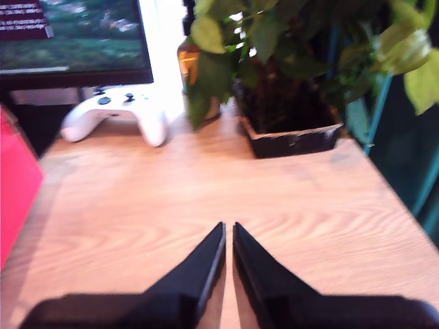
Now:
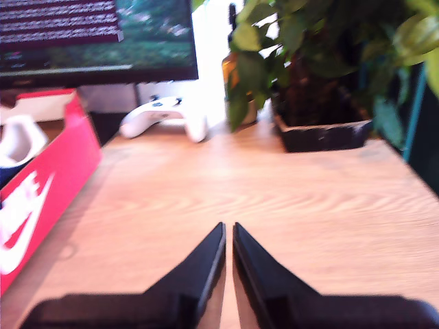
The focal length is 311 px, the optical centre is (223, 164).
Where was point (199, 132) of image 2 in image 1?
[157, 135]
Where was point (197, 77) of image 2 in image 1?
[152, 81]
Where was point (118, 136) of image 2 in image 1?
[60, 140]
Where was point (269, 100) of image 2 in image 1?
[233, 97]
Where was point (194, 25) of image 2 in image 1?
[144, 20]
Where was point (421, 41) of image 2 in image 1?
[407, 58]
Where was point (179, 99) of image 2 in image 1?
[130, 95]
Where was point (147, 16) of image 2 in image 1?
[82, 8]
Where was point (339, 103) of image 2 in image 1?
[308, 97]
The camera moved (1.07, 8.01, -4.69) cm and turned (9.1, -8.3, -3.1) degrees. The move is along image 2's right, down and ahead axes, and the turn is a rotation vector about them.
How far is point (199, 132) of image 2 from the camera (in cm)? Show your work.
In image 1: (157, 135)
Lens distortion: small
Without the rotation = (157, 135) rotated by (-9.1, 8.3, 3.1) degrees = (203, 182)
Shift in y = 182 - 132 = 50 px
Pixels from centre = 182 - 164 = 18 px
Depth = (focal length × move down - pixels from centre × move ahead) / shift = (311 × 8.01 - 18 × (-4.69)) / 50 = (2491.11 - (-84.42)) / 50 = 2575.53 / 50 = 51.5 cm
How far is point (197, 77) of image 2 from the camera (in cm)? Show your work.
In image 1: (152, 81)
Lens distortion: small
Without the rotation = (152, 81) rotated by (-9.1, 8.3, 3.1) degrees = (203, 131)
Shift in y = 131 - 77 = 54 px
Pixels from centre = 131 - 164 = -33 px
Depth = (focal length × move down - pixels from centre × move ahead) / shift = (311 × 8.01 - (-33) × (-4.69)) / 54 = (2491.11 - 154.77) / 54 = 2336.34 / 54 = 43.3 cm
